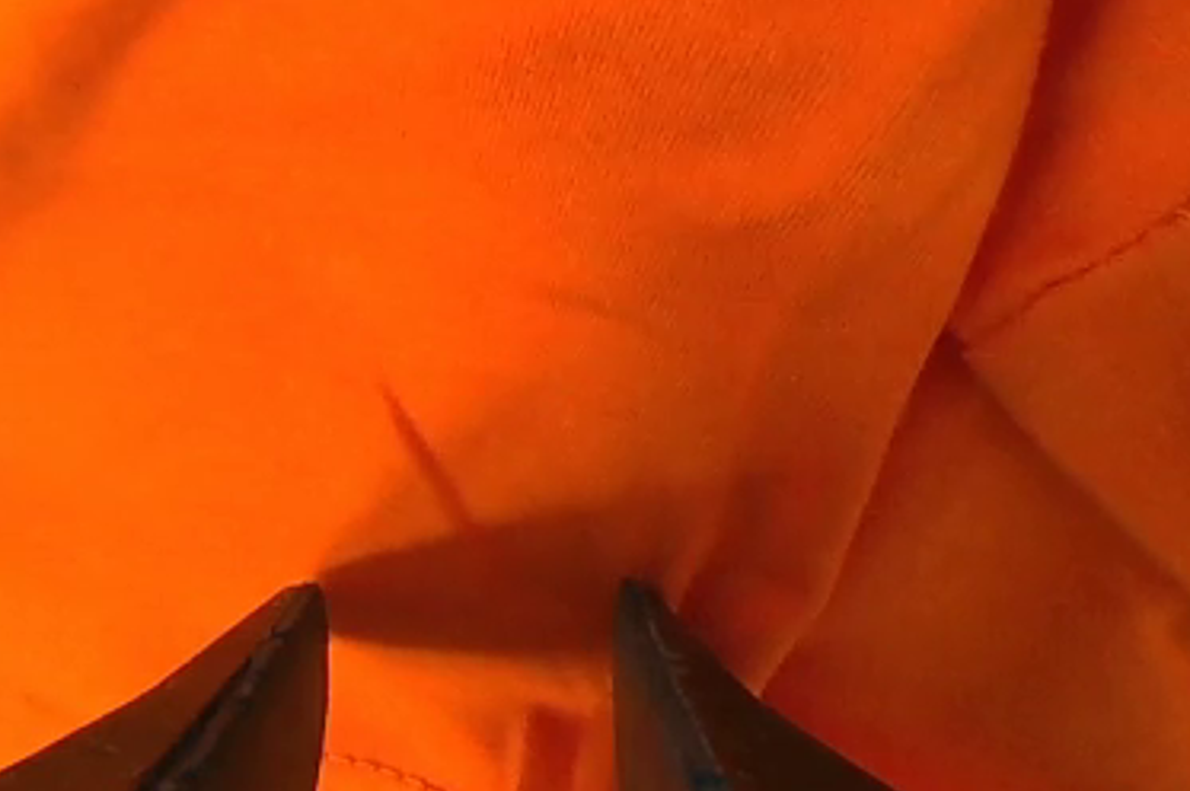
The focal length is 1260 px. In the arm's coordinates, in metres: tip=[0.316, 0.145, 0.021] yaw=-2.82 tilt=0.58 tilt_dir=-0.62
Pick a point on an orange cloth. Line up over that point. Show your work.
Orange cloth: pixel (872, 177)
Going straight down, the gripper lands at: (465, 621)
Offset right in the image ≈ 0.042 m
Offset up in the image ≈ 0.056 m
Image right, in the arm's axes = (cos(yaw), sin(yaw)) = (cos(-2.82), sin(-2.82)) = (-0.949, -0.316)
Image up, in the arm's axes = (-sin(yaw), cos(yaw)) = (0.316, -0.949)
Move = offset right * image right + offset up * image up = 0.042 * (-0.949, -0.316) + 0.056 * (0.316, -0.949) = (-0.022, -0.066) m
New position = tip + move = (0.316, 0.145) + (-0.022, -0.066) = (0.294, 0.079) m
Length of the move = sqrt((-0.022)^2 + (-0.066)^2) = 0.070 m
Lined up already (within 0.02 m)? 0.070 >= 0.02, so no
